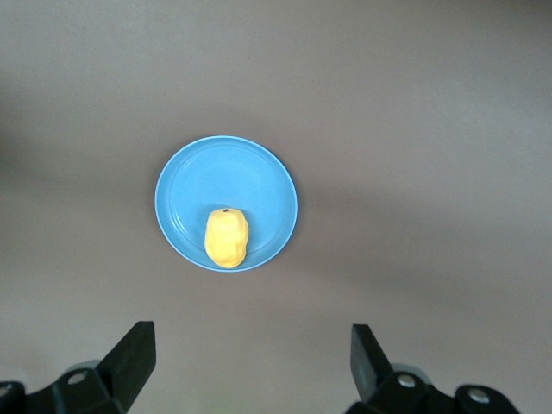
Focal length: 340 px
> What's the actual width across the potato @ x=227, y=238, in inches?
Approximately 2.3in
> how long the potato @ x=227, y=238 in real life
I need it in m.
Approximately 0.085m
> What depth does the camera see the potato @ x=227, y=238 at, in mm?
Approximately 448mm
